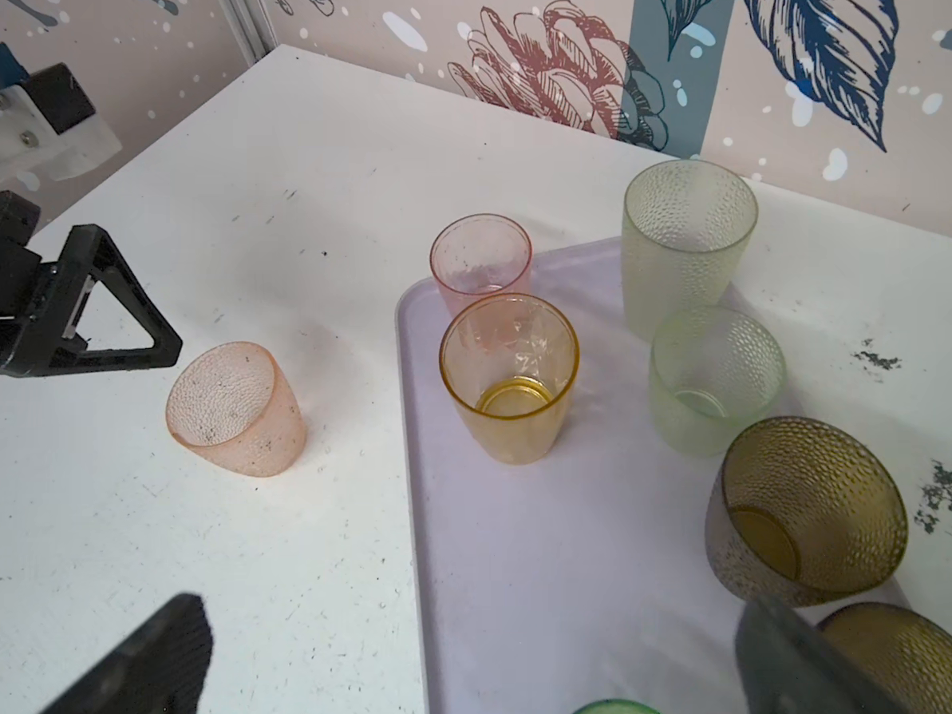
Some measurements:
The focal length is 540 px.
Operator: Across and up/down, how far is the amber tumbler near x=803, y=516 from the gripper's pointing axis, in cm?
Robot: 19.3 cm to the right / 15.1 cm down
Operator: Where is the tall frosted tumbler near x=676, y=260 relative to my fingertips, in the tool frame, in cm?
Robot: 12.4 cm to the right / 3.3 cm down / 23.7 cm forward
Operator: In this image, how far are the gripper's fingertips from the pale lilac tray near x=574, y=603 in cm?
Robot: ~26.4 cm
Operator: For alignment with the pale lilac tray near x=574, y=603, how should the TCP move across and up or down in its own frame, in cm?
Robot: 6.3 cm to the right / 20.6 cm down
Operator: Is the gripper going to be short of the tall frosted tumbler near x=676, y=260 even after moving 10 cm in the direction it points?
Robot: yes
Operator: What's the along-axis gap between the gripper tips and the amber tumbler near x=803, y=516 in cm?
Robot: ~16.3 cm
